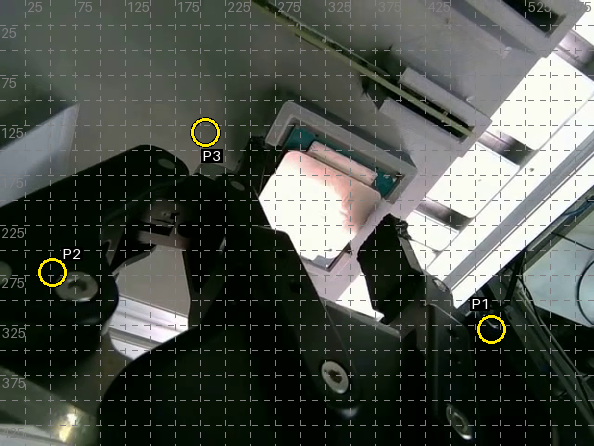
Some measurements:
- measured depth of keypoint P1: 0.104 m
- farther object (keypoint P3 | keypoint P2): Keypoint P3
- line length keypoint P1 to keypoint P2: 0.108 m
